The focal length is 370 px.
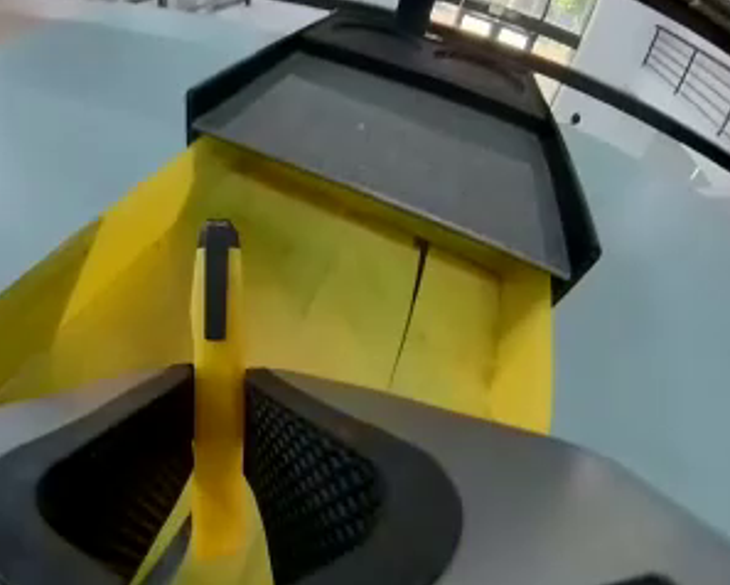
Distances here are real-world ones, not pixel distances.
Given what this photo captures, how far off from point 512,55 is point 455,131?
1.750 feet

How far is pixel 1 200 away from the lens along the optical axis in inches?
6.56

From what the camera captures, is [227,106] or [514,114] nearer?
[227,106]

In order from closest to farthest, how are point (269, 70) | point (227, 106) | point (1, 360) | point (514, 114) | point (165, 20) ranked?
point (1, 360), point (227, 106), point (269, 70), point (514, 114), point (165, 20)

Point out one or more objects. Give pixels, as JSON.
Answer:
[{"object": "utility knife", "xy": [217, 365]}]

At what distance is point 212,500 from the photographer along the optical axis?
113 millimetres

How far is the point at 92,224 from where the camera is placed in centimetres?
12.6

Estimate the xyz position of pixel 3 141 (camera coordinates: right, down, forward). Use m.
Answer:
(-0.294, -0.113, 0.192)

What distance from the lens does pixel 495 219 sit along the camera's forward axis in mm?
193

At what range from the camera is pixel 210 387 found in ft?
0.349

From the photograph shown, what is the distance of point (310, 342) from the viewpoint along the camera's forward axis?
0.185 m

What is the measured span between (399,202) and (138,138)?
0.223m

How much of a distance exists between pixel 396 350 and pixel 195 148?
0.146 meters

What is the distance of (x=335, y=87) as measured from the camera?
23.1 centimetres

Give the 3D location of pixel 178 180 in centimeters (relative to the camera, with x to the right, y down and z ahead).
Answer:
(-9.4, -5.6, 16.9)

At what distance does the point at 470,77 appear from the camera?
27.0 cm

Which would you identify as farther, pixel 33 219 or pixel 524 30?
pixel 524 30

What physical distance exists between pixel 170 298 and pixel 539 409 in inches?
6.53
